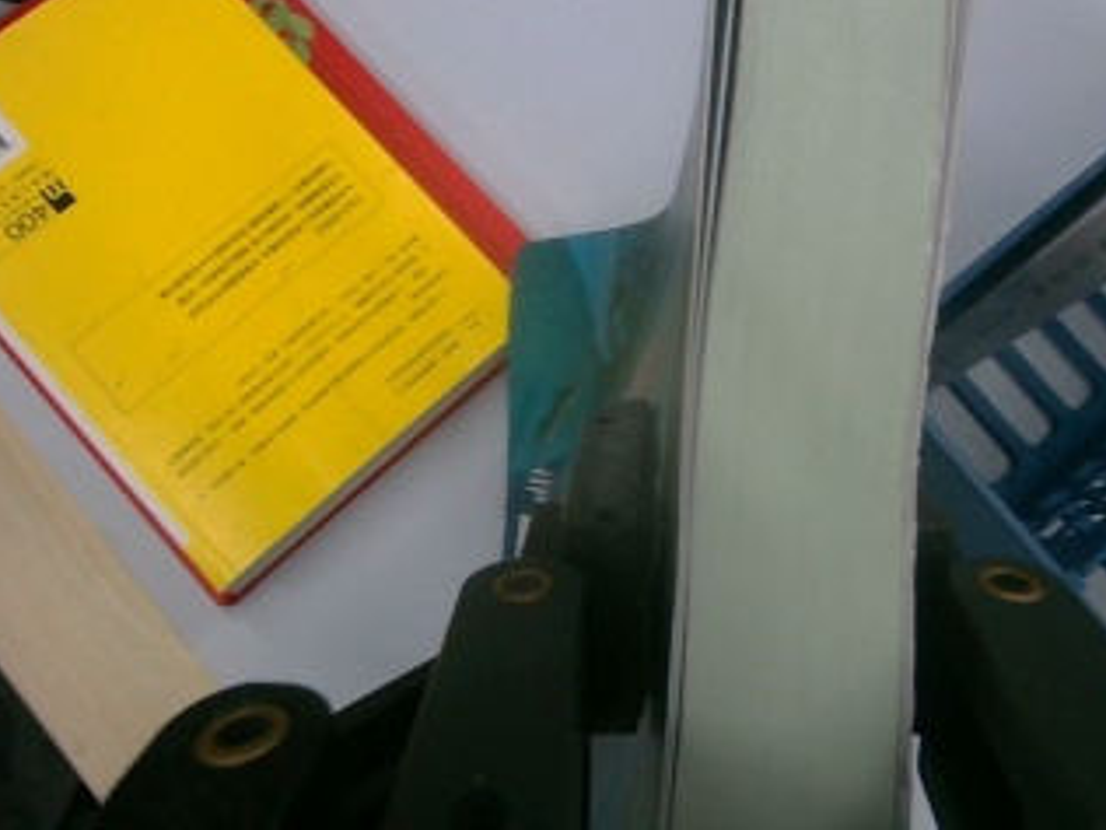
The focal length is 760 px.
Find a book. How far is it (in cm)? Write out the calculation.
Position in the image: (236, 292)
Opposite edges: (31, 381), (342, 104)
Size in pixels = √((342 − 31)² + (381 − 104)²) = 416 px
True size ≈ 14.7 cm
Depth = focal length × true size / size in pixels = 760 × 14.7 / 416 = 26.9 cm
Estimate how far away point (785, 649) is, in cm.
6.7
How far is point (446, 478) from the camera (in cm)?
29.2
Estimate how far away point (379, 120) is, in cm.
30.5
